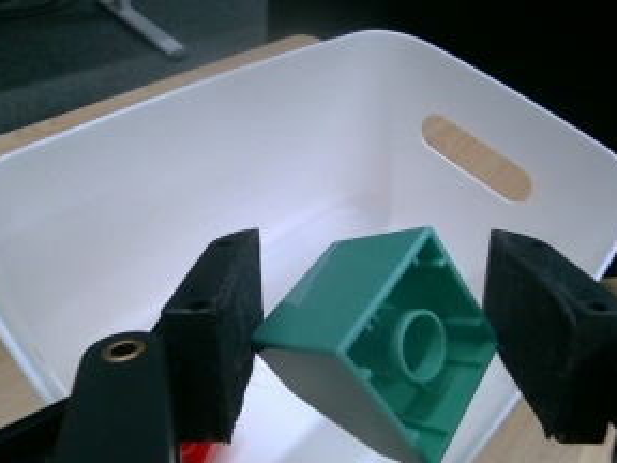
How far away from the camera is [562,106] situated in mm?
720

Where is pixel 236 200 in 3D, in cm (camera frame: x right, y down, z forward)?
(-4.4, -1.9, 28.9)

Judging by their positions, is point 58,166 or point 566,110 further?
point 566,110

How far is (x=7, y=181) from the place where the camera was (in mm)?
173

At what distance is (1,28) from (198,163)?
1829 millimetres

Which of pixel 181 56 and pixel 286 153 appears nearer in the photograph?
pixel 286 153

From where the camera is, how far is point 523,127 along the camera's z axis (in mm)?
260

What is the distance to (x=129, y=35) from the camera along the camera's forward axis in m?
1.73

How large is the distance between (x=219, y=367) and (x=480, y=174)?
425mm

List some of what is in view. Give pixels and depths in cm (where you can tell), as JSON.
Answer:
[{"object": "bin", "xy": [35, 187], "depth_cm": 18.4}, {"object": "green block", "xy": [378, 341]}]

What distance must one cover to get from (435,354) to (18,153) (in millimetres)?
164

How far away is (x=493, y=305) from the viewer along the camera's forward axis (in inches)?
3.60

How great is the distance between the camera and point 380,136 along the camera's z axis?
33.0 centimetres

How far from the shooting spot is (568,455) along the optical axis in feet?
0.91

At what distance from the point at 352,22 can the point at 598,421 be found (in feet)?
3.70

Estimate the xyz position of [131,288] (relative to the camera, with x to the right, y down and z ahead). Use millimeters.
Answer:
(-99, 32, 264)

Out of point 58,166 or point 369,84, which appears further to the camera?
point 369,84

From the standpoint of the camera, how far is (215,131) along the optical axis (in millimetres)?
243
